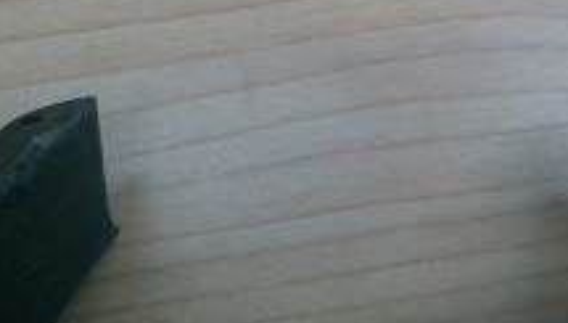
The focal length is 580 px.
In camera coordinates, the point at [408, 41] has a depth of 118 mm.
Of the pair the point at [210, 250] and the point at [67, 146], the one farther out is the point at [210, 250].
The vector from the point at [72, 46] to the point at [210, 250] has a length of 53 mm.
